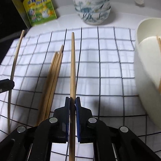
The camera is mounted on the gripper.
Tell me the distance between the checked cloth at column 104, row 67 and the cream bowl at column 142, row 80. Answer: approx. 3.9 inches
What distance separates the surface at column 84, row 42 from the surface at column 82, row 65? Answer: approx. 2.9 inches
Please tell me the depth of the surface at column 108, row 27 as seen from the camera. Answer: approx. 10.1 inches
Checking: how far is the cream bowl at column 142, row 80 from my camera right now? Answer: approx. 5.2 inches
What's the range from the camera to the checked cloth at column 104, row 67? Answer: approx. 8.6 inches
Tell me how far into the scene the surface at column 84, row 42 sits, measured from the camera. Answer: approx. 10.2 inches
If I'm looking through this camera, how far away is the surface at column 115, row 16? Answer: approx. 12.6 inches
